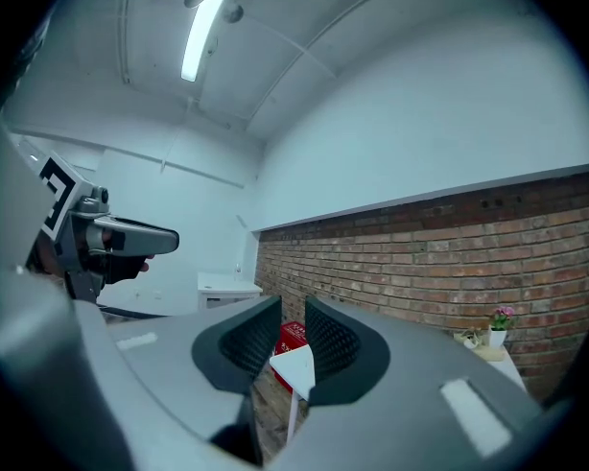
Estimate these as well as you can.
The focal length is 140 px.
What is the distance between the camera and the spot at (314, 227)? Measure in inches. 48.8
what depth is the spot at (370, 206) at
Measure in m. 0.742
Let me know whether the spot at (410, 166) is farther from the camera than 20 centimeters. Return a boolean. true
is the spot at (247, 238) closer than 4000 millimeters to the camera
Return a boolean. true
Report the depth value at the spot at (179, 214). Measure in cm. 157.0
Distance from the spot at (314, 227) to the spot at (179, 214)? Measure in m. 1.681
